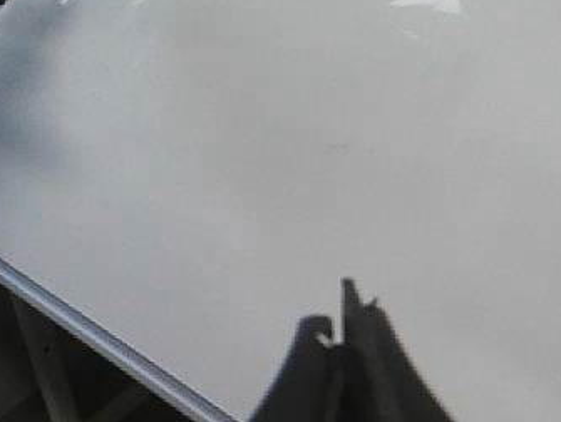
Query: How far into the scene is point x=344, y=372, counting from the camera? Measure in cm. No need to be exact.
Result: 9 centimeters
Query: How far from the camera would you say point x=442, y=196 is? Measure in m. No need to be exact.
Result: 0.45 meters
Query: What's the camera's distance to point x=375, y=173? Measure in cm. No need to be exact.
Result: 48 centimeters
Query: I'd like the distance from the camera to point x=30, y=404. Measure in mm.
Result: 1289 millimeters
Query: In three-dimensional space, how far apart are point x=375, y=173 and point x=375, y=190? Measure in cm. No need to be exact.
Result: 1 centimeter
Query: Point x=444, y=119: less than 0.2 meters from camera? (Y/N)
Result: N
